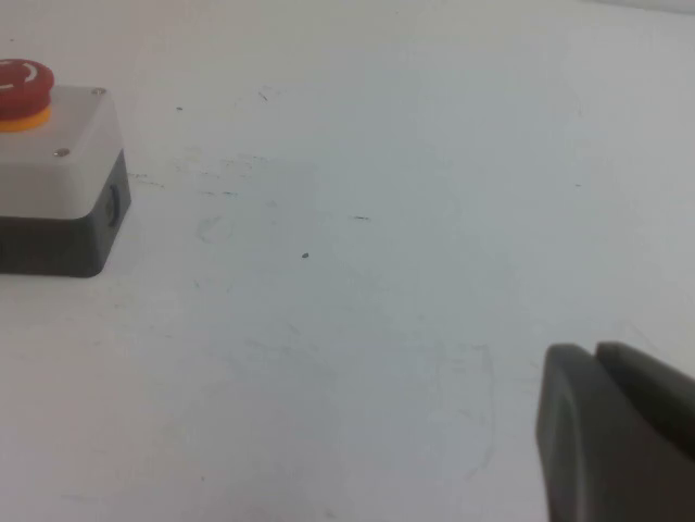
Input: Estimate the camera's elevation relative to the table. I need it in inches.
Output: ~8.7 in
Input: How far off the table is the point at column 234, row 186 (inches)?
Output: ~0.0 in
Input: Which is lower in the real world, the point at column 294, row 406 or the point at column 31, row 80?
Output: The point at column 294, row 406
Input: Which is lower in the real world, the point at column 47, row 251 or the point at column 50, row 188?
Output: The point at column 47, row 251
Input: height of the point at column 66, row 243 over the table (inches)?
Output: ~0.9 in
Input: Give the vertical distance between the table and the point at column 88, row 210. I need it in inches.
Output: ~1.6 in
